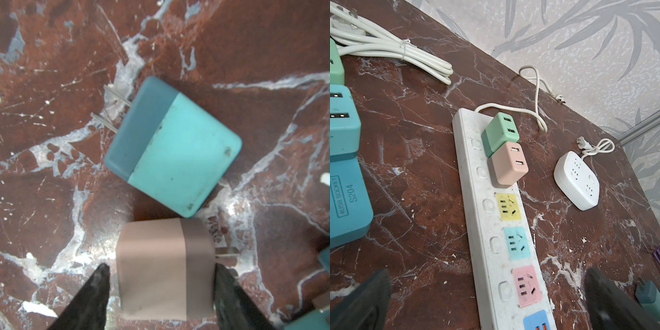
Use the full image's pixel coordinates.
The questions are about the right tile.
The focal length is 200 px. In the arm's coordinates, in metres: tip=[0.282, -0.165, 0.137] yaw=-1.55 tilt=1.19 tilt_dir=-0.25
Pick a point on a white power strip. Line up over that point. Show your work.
White power strip: at (490, 204)
Where the gripper would land: (404, 304)
Offset right in the picture ≈ 0.071 m
Offset up in the picture ≈ 0.095 m
Picture right, in the arm's axes = (cos(yaw), sin(yaw)) = (cos(-1.55), sin(-1.55)) = (0.021, -1.000)
Picture up, in the arm's axes = (-sin(yaw), cos(yaw)) = (1.000, 0.021)
Move = offset right × picture right + offset up × picture up = 0.071 × (0.021, -1.000) + 0.095 × (1.000, 0.021) = (0.096, -0.069) m
New position = tip + move = (0.282, -0.165) + (0.096, -0.069) = (0.378, -0.234) m
Length of the move = √(0.096² + (-0.069)²) = 0.118 m
Lined up before the move (within 0.02 m)? 0.118 ≥ 0.02, so no
